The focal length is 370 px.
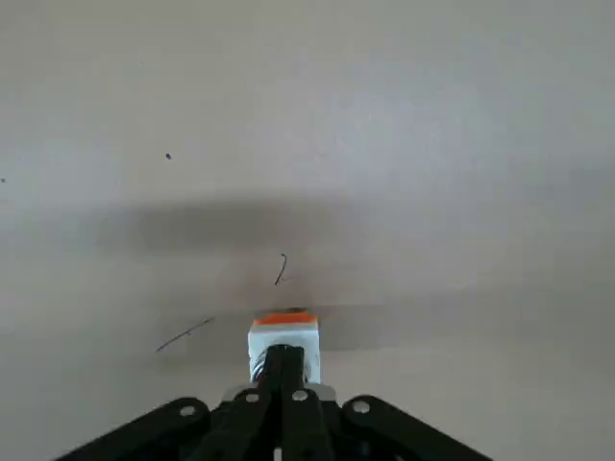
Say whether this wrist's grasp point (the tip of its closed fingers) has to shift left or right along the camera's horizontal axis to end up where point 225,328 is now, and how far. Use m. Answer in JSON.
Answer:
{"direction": "left", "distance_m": 0.045}

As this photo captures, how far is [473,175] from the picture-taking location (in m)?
0.226

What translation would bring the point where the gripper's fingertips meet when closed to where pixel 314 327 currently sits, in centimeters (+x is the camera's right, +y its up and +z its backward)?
(1.2, 0.4, -4.3)

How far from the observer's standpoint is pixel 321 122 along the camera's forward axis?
0.729 ft

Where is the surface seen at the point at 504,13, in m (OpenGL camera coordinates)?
(0.114, 0.127, -0.215)

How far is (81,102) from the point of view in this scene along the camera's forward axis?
220 mm

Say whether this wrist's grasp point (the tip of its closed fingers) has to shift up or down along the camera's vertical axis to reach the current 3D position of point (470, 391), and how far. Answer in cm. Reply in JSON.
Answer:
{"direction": "down", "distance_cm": 5.0}

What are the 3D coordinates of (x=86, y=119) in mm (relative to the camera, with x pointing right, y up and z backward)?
(-133, 68, -222)

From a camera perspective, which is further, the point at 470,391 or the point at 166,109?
the point at 470,391

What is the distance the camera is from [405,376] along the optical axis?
0.242m

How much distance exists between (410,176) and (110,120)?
0.605ft

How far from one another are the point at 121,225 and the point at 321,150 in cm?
13.2

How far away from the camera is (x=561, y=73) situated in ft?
0.718

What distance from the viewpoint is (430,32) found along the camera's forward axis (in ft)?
0.708

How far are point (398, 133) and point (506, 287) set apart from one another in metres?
0.120

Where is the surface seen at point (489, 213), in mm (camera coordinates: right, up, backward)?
(112, 11, -229)

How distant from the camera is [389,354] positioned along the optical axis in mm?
240

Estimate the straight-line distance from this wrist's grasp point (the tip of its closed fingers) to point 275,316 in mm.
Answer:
70

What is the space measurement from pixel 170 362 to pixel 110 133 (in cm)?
14.8

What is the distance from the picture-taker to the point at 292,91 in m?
0.220

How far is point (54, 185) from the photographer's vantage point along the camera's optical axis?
226mm

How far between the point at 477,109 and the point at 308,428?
0.677 feet

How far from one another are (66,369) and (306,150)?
210 millimetres
